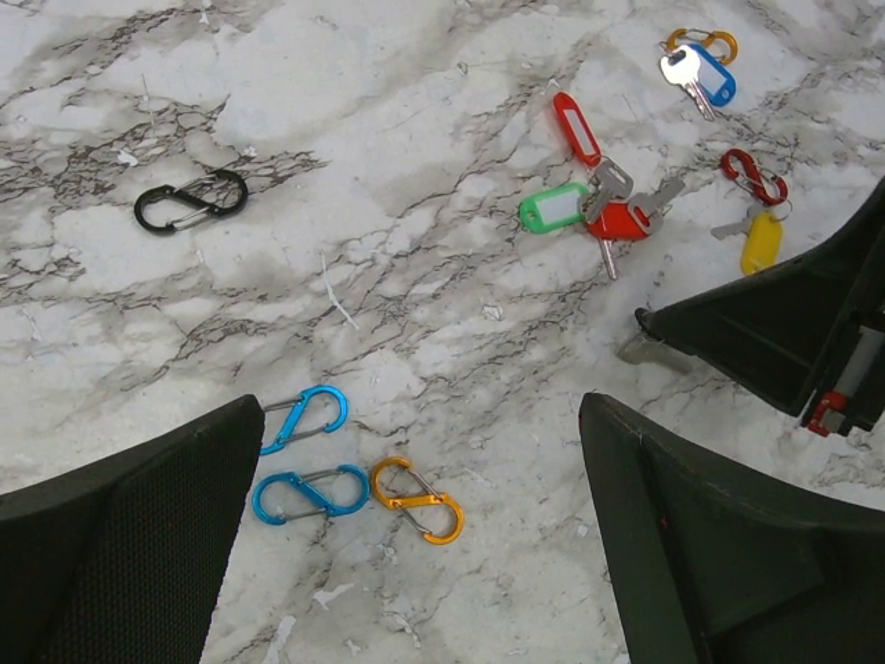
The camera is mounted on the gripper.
<question>farther from the fingertips — the green tag or the red clip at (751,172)?</question>
<answer>The red clip.</answer>
<question>Which way along the left-right axis of the frame is the hand from the orange S-clip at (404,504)?</question>
<answer>Right.</answer>
<question>Which direction on screen, down or up, brings the green tag to the orange S-clip?</question>
<answer>Down.</answer>
